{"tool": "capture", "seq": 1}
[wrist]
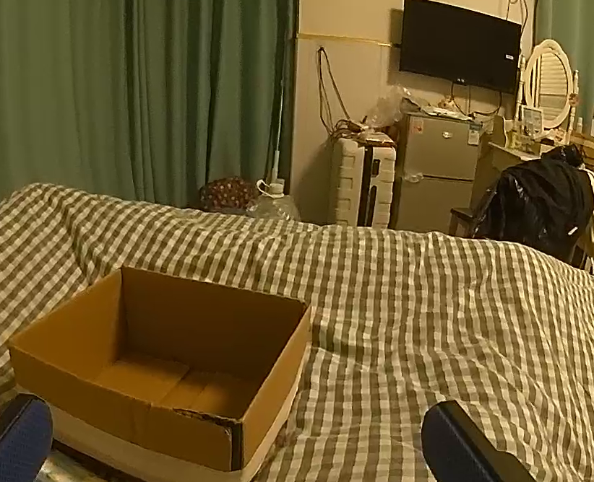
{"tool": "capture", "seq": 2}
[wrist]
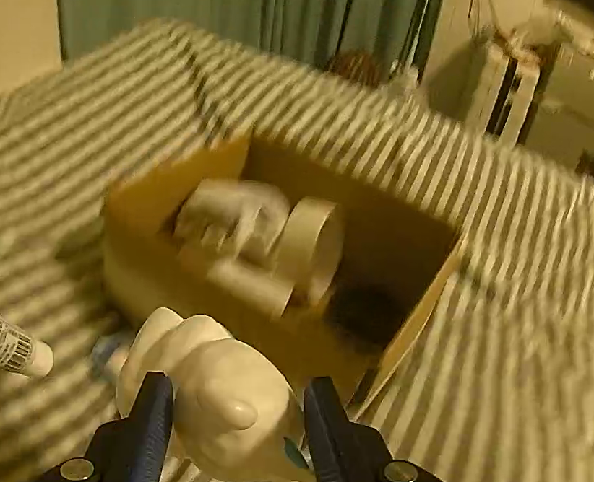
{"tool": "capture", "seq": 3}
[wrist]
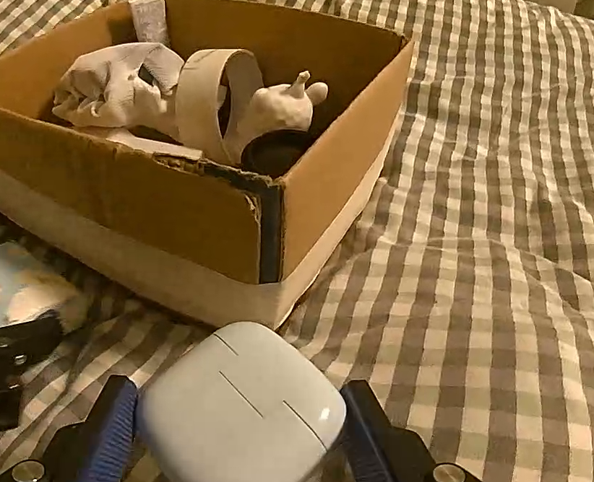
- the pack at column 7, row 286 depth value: 183mm
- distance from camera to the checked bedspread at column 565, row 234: 233mm
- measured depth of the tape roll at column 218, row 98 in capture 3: 262mm
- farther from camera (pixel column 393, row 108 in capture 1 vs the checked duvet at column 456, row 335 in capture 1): pixel column 393, row 108 in capture 1
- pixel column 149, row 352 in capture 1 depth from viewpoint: 495mm
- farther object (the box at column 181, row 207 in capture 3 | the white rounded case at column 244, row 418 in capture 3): the box
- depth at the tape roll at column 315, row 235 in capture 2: 357mm
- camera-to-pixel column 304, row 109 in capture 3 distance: 277mm
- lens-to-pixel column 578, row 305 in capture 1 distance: 600mm
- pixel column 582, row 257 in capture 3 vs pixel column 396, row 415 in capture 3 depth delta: 75mm
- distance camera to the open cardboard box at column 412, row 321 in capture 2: 262mm
